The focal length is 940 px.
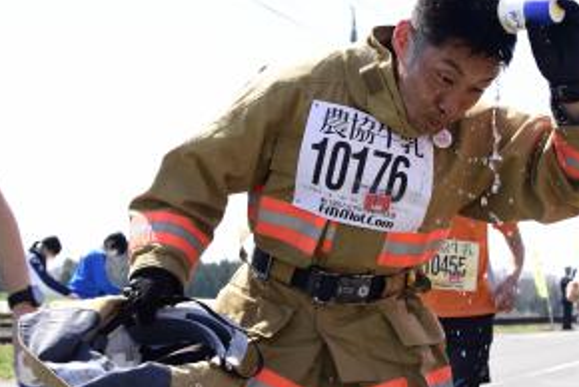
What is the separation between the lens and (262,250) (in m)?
2.49

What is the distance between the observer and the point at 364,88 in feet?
8.19

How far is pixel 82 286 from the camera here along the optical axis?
10.6m

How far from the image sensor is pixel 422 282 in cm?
270

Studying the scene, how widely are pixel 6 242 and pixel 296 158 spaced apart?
0.89m

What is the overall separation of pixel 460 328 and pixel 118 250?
5.94 metres

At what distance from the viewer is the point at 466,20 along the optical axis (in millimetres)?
2308

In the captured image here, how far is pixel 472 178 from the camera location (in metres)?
2.66

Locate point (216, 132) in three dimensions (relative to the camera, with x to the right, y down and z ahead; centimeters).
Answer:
(-18, -15, 239)

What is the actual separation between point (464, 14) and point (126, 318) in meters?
1.09

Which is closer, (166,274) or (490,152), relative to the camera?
(166,274)

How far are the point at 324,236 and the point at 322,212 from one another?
6 cm

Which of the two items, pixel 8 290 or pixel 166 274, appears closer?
pixel 166 274

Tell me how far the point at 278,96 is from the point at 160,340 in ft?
2.28

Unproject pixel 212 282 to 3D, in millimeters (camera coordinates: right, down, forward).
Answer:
(-2702, 3133, 33300)

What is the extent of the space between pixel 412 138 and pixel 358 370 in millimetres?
625

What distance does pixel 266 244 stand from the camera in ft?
8.11

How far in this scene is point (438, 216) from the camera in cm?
260

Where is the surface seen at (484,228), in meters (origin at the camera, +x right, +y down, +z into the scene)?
(1.11, 0.20, 5.36)

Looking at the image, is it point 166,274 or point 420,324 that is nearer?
point 166,274

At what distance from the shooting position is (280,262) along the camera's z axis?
2.46 m
